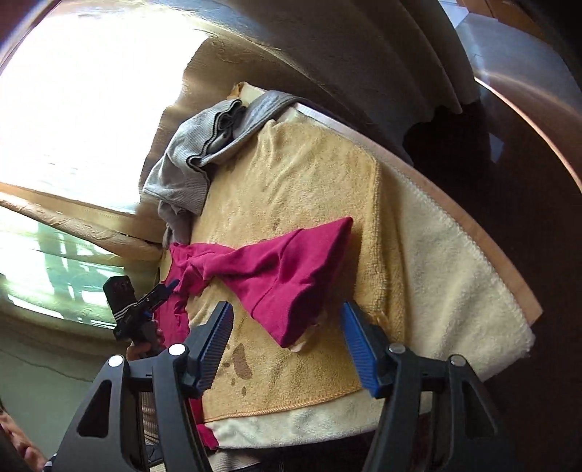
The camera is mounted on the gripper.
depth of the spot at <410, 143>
approximately 801 millimeters
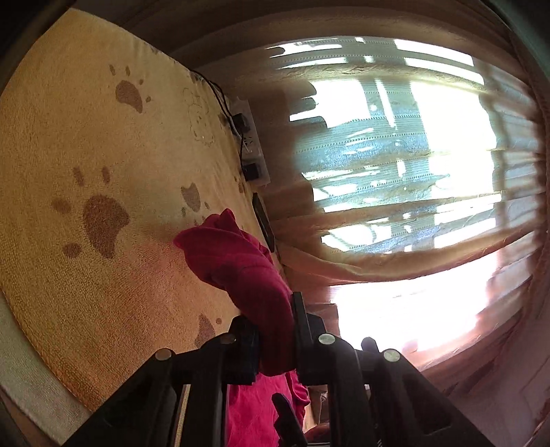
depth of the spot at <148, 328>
approximately 119 millimeters
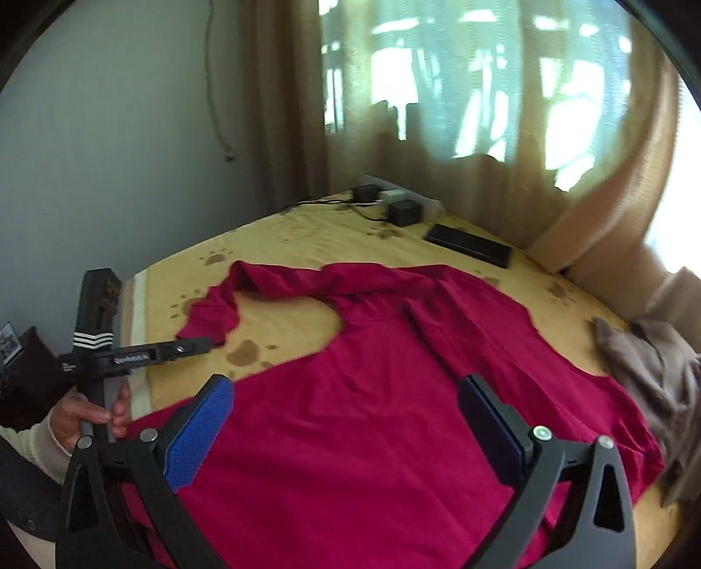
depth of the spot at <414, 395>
approximately 235 millimeters
